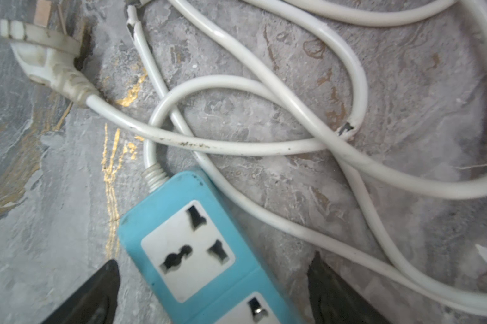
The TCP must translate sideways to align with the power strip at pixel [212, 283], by 0.1 inches left.
